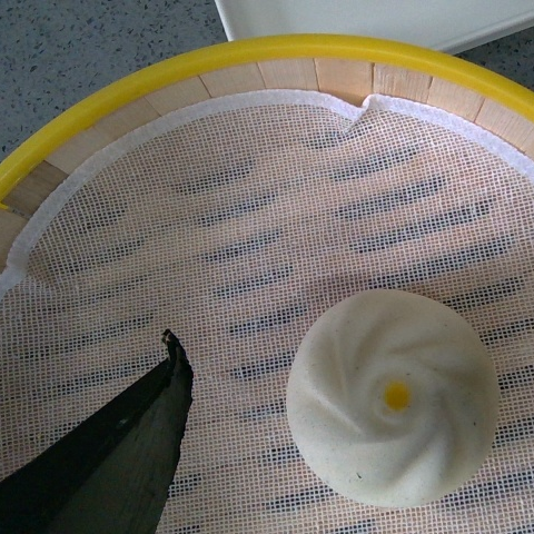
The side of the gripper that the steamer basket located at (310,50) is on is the left.
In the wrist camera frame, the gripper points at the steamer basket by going up.
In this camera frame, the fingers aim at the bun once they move down.
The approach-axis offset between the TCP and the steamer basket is 6 cm.
